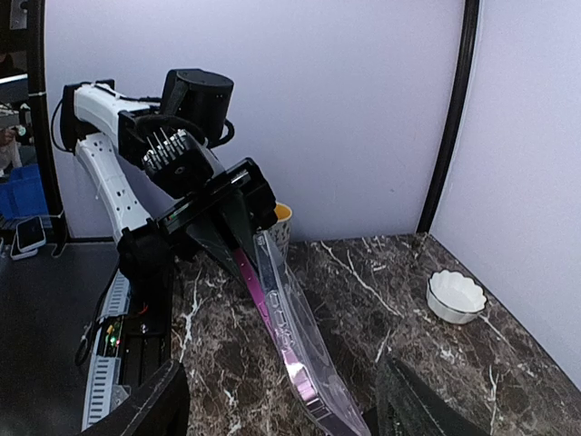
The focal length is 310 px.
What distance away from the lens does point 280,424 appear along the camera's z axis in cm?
35.1

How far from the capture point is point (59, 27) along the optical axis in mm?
430

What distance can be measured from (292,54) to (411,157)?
1.405 ft

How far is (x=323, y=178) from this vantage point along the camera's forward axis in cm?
75.5

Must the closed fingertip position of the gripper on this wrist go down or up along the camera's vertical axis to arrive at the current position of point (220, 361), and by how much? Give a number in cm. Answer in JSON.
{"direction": "down", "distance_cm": 16.6}

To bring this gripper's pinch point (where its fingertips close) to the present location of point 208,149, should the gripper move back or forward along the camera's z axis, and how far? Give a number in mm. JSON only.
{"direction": "forward", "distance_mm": 201}

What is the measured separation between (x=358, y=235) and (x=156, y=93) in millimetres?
639

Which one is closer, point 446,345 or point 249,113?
point 446,345

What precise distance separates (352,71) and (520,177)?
46.3 centimetres

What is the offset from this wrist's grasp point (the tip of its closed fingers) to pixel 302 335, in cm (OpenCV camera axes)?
(1.0, 0.7, 5.5)

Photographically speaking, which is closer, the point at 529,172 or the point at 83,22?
the point at 83,22

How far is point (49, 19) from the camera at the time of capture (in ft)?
1.356

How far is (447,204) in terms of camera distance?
2.700ft

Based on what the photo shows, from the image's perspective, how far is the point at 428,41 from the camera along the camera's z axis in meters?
0.634

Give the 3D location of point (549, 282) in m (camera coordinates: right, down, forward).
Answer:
(0.578, 0.138, 0.488)

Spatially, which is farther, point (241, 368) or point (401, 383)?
point (241, 368)

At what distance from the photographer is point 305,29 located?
0.569m

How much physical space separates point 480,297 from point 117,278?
752mm

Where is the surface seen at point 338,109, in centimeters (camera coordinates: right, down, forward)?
(12.9, -25.1, 67.8)

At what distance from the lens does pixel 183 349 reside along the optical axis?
44.4 cm

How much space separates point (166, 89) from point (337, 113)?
481 millimetres

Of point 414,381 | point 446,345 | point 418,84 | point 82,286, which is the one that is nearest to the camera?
point 414,381

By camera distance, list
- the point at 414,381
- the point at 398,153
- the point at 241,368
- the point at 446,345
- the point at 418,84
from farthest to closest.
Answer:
the point at 398,153 > the point at 418,84 > the point at 446,345 > the point at 241,368 > the point at 414,381

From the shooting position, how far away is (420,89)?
69.8cm

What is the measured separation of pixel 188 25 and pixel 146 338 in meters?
0.575

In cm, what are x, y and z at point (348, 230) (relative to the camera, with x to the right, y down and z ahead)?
(18.3, 3.2, 84.9)

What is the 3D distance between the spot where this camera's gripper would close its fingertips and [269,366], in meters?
0.384
